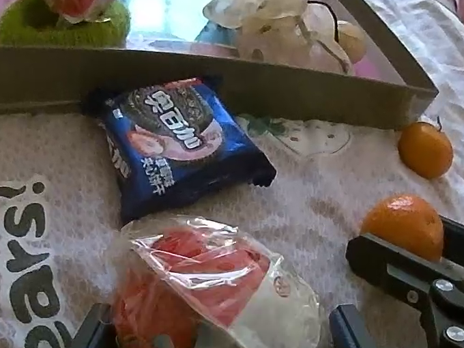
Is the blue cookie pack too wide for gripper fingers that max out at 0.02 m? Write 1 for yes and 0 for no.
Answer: 1
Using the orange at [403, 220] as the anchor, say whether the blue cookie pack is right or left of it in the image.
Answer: left
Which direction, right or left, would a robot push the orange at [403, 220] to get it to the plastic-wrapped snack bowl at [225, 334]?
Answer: left
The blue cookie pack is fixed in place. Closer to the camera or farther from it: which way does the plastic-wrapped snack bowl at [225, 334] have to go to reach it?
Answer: farther
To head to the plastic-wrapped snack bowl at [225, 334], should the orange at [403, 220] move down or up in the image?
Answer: down
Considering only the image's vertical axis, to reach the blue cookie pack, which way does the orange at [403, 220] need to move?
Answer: up
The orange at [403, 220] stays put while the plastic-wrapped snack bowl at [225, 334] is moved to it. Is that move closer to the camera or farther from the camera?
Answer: farther
